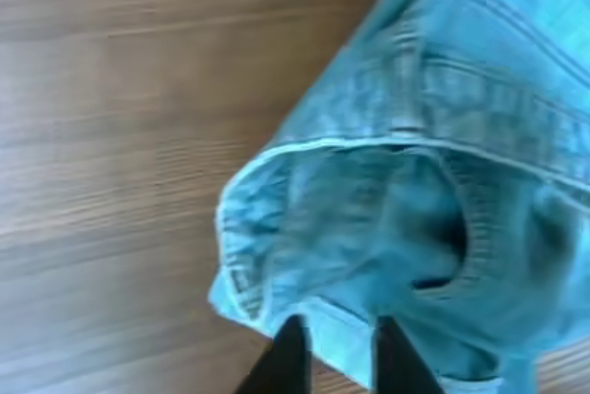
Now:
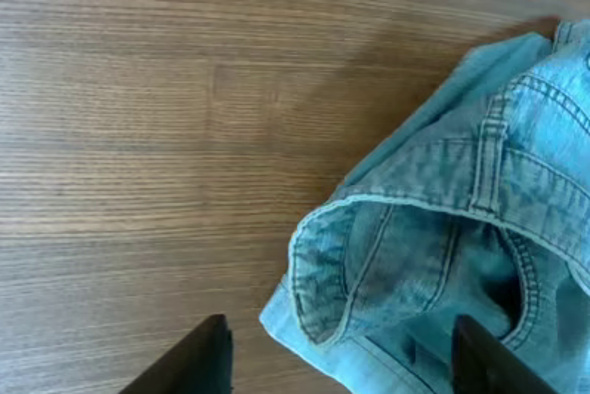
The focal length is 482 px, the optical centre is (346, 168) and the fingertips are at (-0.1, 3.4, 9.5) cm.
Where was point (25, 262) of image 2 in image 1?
out of view
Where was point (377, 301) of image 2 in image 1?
[297, 263]
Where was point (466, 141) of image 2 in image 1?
[379, 64]
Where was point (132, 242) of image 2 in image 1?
[55, 239]
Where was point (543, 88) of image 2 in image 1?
out of view
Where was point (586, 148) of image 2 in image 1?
[521, 45]
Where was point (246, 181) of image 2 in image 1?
[164, 158]
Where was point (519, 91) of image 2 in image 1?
out of view
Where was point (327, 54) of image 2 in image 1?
[226, 5]
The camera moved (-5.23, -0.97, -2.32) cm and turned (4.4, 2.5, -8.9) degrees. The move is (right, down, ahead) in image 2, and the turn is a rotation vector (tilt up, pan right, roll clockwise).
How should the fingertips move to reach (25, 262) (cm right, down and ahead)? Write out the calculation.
Match in image 1: out of view, so can't triangulate
Depth by eye ≈ 25.1 cm
Right of the camera ≈ -16.9 cm
Down from the camera ≈ 5.0 cm
From the fingertips = (right, down, depth) - fingertips = (-16.9, 5.0, 25.1) - (-0.1, 3.4, 9.5) = (-16.8, 1.6, 15.6) cm
Between the fingers? no
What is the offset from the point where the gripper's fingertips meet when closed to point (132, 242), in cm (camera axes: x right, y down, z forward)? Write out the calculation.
Match in image 1: (55, 239)
Lens distortion: small
With the camera's turn undone = (55, 239) rotated by (-4.4, -2.5, 8.9) degrees = (11, 230)
Disparity in x = 11 - 132 = -121 px
Pixels from centre = 11 - 346 = -335 px
Depth = (focal length · move right - pixels from centre · move ahead) / disparity = (482 · (-5.23) - (-335) · (-2.32)) / (-121) = (-2520.86 - 777.2) / (-121) = -3298.06 / (-121) = 27.3 cm
Right of the camera = (x - centre x) · depth / focal length = (132 - 346) · 27.3 / 482 = -12.1 cm
Down from the camera = (y - centre y) · depth / focal length = (242 - 168) · 27.3 / 482 = 4.2 cm
From the fingertips = (right, down, depth) - fingertips = (-12.1, 4.2, 27.3) - (-0.1, 3.4, 9.5) = (-12.0, 0.8, 17.8) cm
Between the fingers? no
